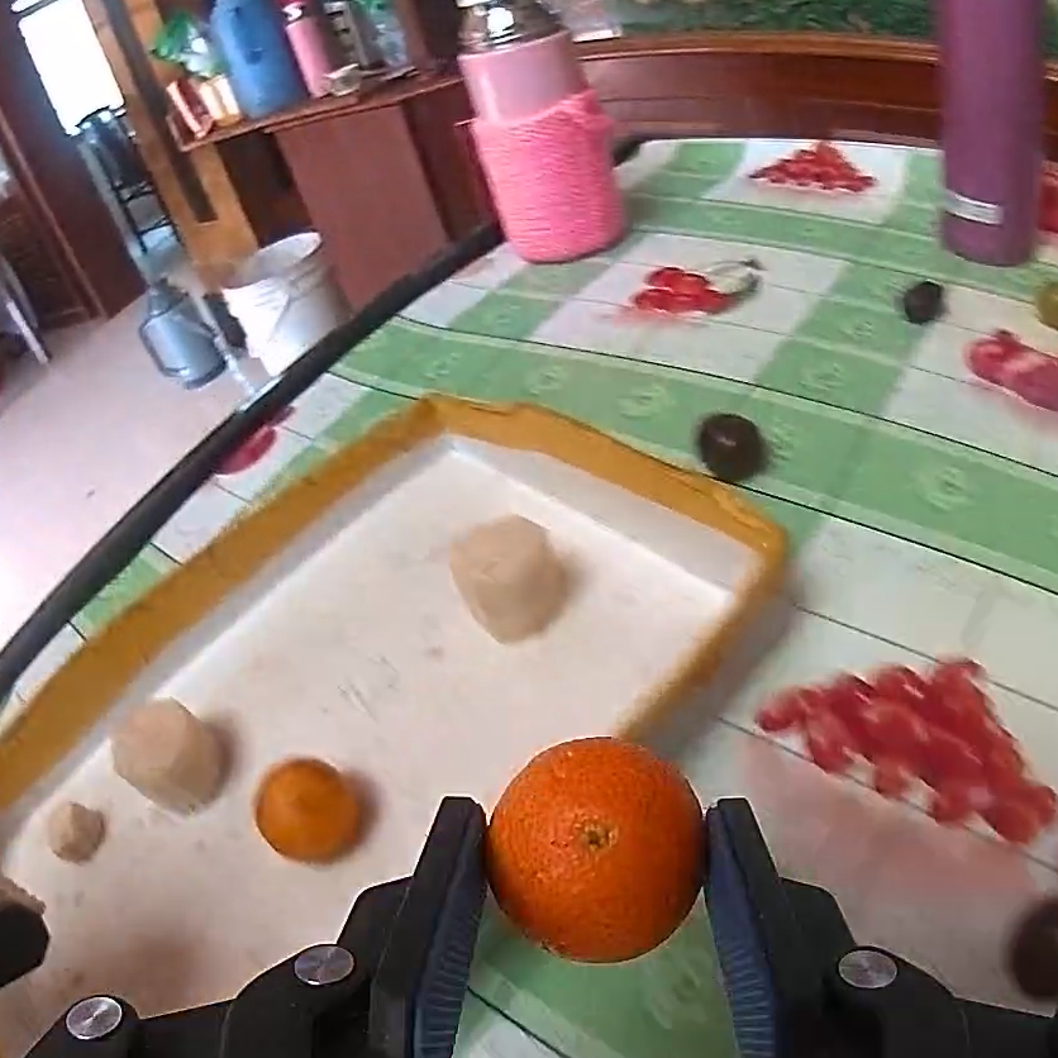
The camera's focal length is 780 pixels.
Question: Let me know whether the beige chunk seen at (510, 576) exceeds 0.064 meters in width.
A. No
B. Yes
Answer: A

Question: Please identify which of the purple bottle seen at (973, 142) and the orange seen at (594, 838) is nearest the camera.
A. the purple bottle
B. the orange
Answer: B

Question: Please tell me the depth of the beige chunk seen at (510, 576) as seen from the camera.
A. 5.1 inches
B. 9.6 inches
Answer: B

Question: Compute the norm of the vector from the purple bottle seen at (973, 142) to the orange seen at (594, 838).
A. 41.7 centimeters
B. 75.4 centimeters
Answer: A

